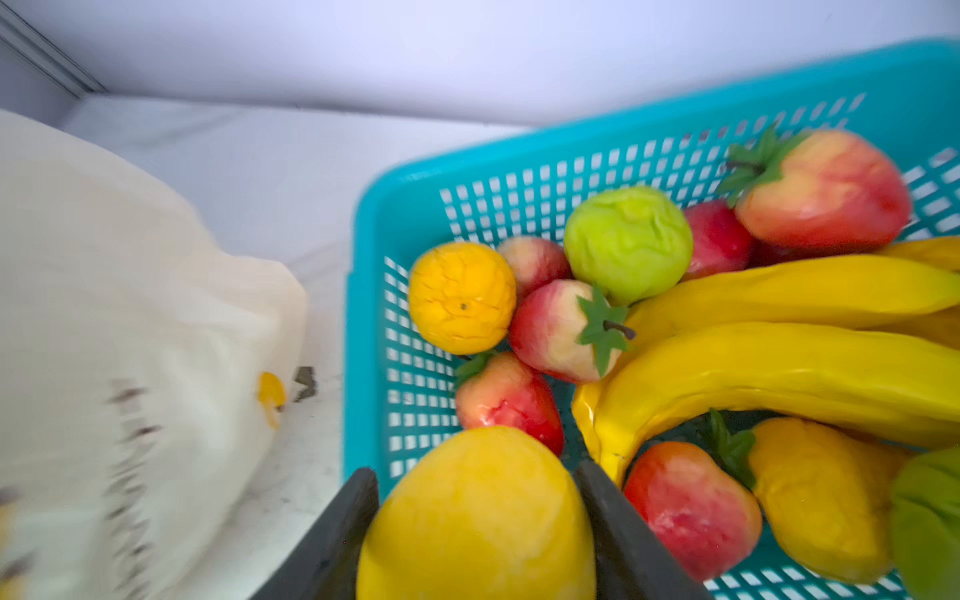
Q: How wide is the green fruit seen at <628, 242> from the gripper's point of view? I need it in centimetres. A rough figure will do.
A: 7 centimetres
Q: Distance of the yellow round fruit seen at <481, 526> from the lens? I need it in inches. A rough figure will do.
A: 3 inches
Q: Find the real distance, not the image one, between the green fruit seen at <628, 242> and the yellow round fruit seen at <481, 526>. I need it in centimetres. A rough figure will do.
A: 16 centimetres
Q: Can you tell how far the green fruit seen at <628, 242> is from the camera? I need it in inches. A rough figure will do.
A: 7 inches
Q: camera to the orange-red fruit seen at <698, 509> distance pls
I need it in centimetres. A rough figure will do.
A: 16 centimetres
